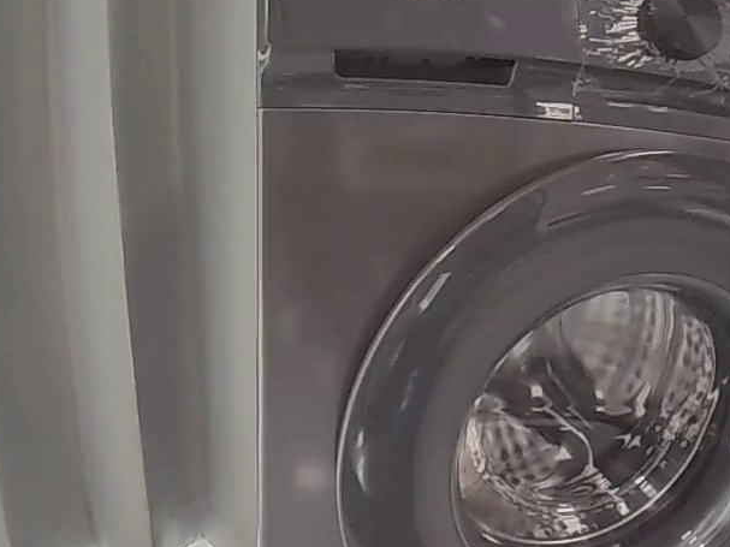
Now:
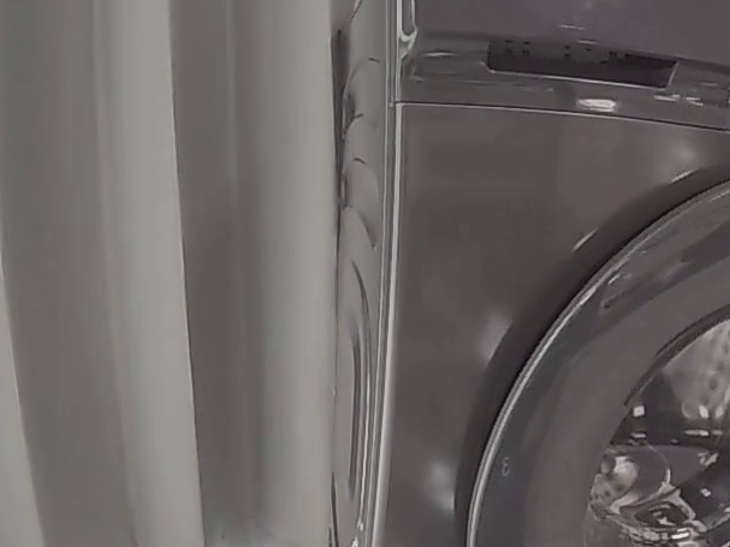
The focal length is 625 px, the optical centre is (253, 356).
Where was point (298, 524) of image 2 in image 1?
[243, 504]
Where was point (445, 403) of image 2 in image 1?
[314, 382]
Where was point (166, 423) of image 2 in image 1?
[114, 405]
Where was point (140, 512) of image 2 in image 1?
[94, 492]
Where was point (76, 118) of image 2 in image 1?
[29, 122]
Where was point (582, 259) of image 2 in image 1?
[435, 245]
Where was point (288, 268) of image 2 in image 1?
[224, 260]
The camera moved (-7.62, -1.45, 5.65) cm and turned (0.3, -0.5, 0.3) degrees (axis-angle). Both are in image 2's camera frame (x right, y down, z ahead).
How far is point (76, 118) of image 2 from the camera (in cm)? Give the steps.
Match in image 1: (29, 122)
Lens distortion: too large to triangulate
Depth by eye ~ 73.4 cm
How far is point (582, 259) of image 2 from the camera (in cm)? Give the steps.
Match in image 1: (435, 245)
Lens distortion: too large to triangulate
Depth by eye ~ 35.8 cm
